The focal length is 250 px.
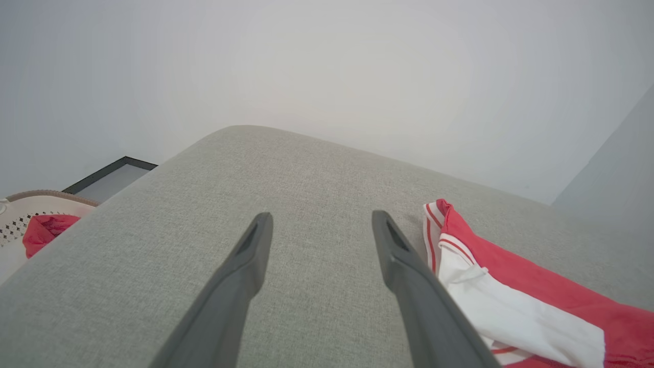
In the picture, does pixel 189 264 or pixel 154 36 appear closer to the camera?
pixel 189 264

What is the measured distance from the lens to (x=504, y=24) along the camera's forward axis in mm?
522

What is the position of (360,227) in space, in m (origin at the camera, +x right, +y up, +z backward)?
(0.040, -0.039, -0.299)

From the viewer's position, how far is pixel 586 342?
0.622 feet

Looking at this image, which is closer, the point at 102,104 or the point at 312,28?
the point at 312,28

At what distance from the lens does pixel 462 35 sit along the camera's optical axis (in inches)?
21.54

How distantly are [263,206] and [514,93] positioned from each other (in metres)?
0.660

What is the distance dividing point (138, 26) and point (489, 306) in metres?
0.961

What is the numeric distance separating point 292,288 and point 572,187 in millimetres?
963

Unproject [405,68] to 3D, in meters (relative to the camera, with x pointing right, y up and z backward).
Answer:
(0.191, 0.310, -0.604)

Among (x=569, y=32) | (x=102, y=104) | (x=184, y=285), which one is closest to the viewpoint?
(x=184, y=285)

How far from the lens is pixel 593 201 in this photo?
2.495ft

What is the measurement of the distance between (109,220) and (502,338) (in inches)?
15.29

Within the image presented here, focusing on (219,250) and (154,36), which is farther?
(154,36)

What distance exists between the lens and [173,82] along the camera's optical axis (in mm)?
723

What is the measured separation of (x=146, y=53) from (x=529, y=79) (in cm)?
101.0

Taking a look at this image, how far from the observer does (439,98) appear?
2.064ft

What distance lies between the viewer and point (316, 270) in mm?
244

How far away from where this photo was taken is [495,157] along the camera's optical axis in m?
0.682

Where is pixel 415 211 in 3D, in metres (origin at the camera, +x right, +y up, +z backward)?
(0.121, -0.023, -0.344)

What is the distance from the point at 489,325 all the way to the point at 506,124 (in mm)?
623

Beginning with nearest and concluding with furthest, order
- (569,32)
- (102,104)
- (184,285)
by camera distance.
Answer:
(184,285) < (569,32) < (102,104)

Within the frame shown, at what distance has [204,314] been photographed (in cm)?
6.2
